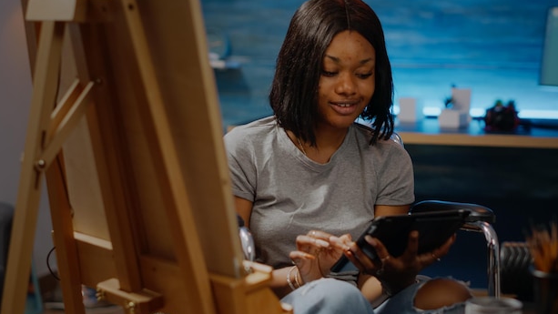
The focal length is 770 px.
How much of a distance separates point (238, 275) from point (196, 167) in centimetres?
20

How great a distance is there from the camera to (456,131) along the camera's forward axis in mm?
3622

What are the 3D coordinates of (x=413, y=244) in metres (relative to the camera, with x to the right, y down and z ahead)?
(0.30, 0.20, 1.73)

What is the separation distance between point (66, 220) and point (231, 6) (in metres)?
2.86

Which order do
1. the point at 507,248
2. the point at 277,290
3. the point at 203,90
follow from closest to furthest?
the point at 203,90 → the point at 277,290 → the point at 507,248

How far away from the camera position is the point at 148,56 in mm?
1286

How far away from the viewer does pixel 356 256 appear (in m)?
1.73

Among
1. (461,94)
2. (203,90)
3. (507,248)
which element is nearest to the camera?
(203,90)

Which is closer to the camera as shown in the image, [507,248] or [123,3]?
[123,3]

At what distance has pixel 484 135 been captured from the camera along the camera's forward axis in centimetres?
351

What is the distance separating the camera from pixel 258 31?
14.2 feet

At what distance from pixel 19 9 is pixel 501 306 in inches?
120

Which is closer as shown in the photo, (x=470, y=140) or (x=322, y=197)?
(x=322, y=197)

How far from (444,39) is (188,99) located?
119 inches

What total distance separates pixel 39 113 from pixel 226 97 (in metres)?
3.14

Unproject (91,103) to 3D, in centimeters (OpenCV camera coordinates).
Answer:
(-34, -10, 141)

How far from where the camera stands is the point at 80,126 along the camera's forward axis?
1573mm

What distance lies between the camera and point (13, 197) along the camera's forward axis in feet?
12.4

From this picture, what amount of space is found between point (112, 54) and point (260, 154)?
74cm

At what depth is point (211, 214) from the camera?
1.31m

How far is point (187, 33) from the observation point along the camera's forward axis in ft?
3.97

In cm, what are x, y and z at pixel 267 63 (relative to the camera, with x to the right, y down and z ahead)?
(-7, -53, 436)

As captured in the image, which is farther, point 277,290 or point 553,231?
point 277,290
